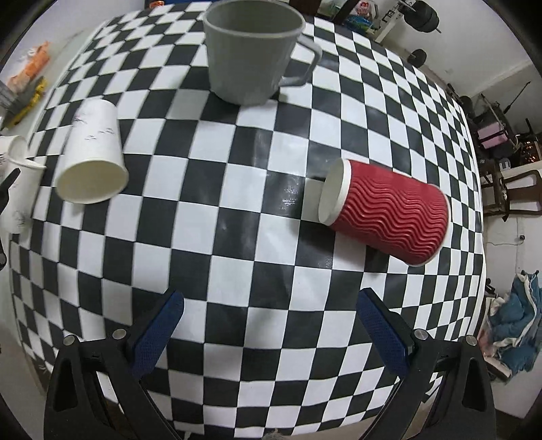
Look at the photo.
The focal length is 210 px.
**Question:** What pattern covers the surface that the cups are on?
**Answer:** It has a black and white checkered pattern.

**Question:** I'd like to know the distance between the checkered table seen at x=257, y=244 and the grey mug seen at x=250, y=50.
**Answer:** 0.17 m

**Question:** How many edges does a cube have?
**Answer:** A cube has twelve edges.

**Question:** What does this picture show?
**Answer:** A gripper is held over a checkered surface with a grey mug, a white cup and a red ribbed cup lying on its side.

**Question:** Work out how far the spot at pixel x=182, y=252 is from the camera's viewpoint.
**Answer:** 0.18 m

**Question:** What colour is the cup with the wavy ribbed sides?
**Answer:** It is red.

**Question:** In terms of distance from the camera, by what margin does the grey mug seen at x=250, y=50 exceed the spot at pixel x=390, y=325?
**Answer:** 0.04 m

